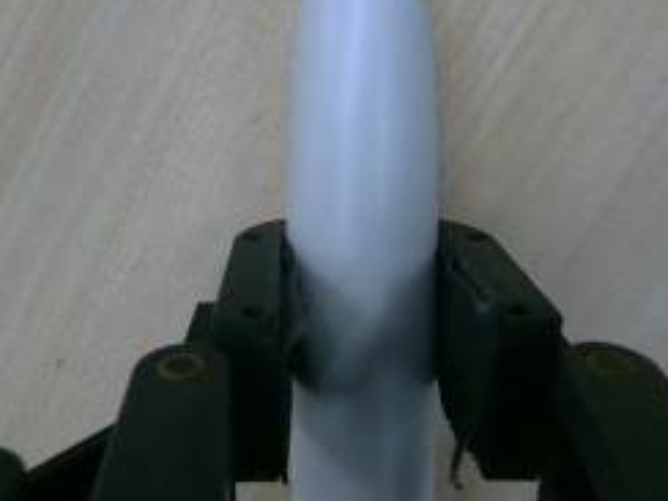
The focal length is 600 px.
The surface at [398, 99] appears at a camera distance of 8.5 cm.
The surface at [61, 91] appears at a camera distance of 11.5 cm.
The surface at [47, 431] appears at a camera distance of 12.7 cm.
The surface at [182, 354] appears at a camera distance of 7.0 cm.
